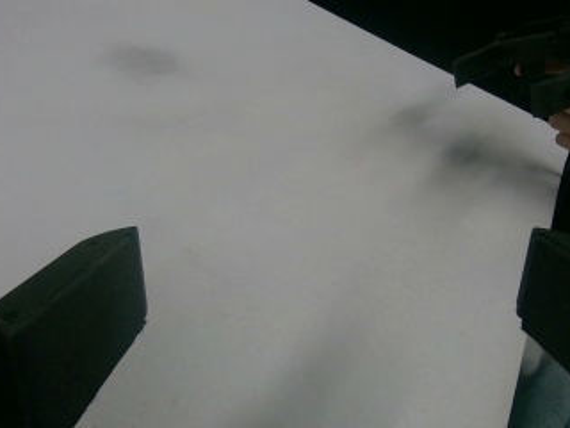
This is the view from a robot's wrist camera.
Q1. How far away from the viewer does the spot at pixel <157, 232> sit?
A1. Somewhere near 20.2 centimetres.

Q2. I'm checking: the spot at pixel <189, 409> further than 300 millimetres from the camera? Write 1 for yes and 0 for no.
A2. 0

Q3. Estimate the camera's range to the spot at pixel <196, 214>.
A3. 21.8 centimetres or so.

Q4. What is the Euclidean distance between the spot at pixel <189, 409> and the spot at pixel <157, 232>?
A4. approx 9.0 centimetres

